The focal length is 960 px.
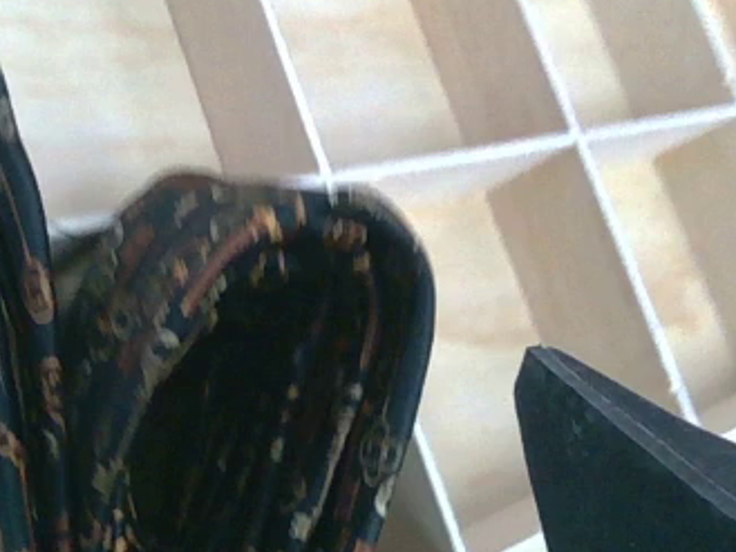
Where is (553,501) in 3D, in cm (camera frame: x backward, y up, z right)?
(-13.9, -3.2, 2.5)

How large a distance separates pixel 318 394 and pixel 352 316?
0.056 ft

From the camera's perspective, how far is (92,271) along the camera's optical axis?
0.201 m

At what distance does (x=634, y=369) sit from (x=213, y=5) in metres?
0.180

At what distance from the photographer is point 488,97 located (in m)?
0.347

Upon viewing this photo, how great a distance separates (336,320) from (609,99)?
0.769 feet

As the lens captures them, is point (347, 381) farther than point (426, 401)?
No

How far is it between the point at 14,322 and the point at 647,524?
0.118 m

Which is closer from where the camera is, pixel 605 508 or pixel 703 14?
pixel 605 508

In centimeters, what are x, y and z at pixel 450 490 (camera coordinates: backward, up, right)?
(-30.4, -6.6, 2.5)

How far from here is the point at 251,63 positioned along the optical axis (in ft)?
0.899

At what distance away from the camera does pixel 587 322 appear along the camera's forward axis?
339 mm

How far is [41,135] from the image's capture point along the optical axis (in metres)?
0.257

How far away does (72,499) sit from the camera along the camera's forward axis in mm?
170

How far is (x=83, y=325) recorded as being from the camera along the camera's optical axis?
191 mm

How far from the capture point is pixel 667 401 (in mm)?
319

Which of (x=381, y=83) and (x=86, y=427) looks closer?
(x=86, y=427)

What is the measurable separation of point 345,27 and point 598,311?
13.1 cm

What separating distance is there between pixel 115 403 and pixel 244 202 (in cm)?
4.4

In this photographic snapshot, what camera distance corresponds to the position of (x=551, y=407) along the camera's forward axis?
0.140 metres

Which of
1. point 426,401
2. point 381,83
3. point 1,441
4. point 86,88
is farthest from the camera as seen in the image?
point 381,83

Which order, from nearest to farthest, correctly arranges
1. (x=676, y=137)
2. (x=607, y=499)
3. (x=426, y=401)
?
(x=607, y=499) < (x=426, y=401) < (x=676, y=137)

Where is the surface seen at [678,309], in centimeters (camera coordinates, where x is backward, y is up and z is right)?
(-39.1, -1.3, 12.0)
